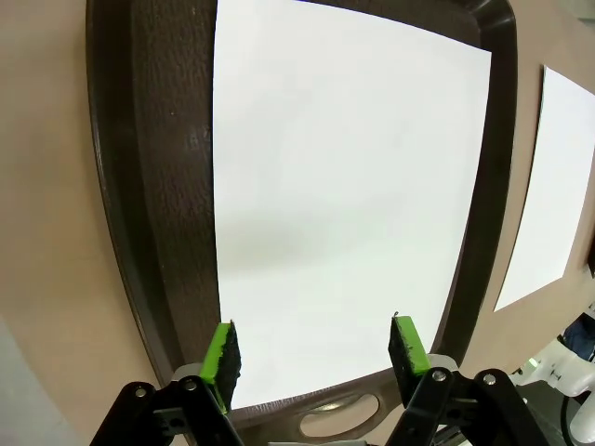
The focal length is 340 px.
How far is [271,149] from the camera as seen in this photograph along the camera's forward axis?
185 millimetres

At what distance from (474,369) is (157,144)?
48.1 centimetres

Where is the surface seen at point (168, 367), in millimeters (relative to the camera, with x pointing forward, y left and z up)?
(198, 85, -94)

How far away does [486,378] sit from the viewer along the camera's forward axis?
89 mm

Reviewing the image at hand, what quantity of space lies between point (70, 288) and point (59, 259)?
2.0cm

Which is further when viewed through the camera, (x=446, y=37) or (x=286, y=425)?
(x=286, y=425)

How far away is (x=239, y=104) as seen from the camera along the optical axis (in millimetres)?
169

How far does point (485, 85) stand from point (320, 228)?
17.9 cm

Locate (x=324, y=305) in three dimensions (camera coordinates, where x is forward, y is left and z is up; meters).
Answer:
(0.240, -0.021, -0.058)

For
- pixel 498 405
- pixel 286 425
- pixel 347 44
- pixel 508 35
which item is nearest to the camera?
pixel 498 405

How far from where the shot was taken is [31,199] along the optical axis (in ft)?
0.483

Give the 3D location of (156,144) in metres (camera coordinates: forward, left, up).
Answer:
(0.164, 0.074, 0.043)

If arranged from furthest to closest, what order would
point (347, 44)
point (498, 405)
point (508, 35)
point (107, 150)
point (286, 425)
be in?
point (286, 425) → point (508, 35) → point (347, 44) → point (107, 150) → point (498, 405)

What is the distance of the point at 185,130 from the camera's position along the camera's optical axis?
0.166m

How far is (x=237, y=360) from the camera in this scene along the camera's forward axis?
0.134m

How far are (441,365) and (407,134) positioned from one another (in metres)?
0.159

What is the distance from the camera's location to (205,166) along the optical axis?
6.97 inches

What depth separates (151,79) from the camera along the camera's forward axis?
0.150m

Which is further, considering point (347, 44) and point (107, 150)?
point (347, 44)

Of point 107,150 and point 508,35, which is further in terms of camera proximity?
point 508,35

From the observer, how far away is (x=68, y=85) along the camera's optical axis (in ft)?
0.446

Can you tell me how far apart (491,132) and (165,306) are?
10.88 inches

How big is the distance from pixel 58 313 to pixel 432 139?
28.4cm
